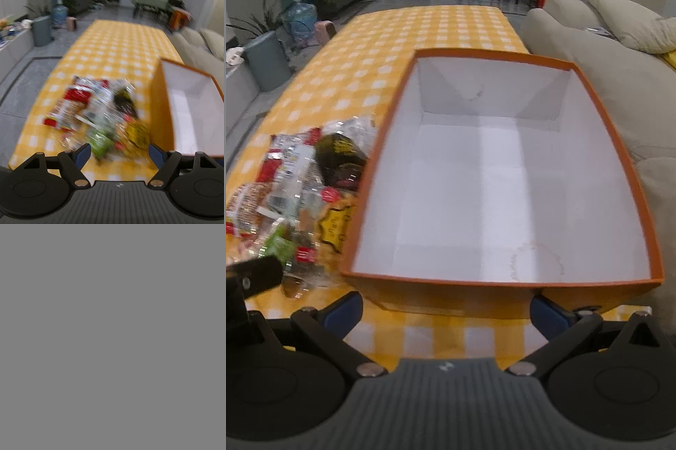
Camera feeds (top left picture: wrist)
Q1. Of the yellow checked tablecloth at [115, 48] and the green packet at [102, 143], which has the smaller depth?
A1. The green packet

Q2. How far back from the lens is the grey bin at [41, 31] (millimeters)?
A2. 1206 millimeters

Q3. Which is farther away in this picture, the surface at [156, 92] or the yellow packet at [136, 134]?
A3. The surface at [156, 92]

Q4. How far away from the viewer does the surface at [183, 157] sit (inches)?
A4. 3.2 inches

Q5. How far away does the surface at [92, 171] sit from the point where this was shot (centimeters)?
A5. 25.7 centimeters

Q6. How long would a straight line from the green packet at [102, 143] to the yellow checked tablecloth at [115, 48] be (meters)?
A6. 0.479 meters

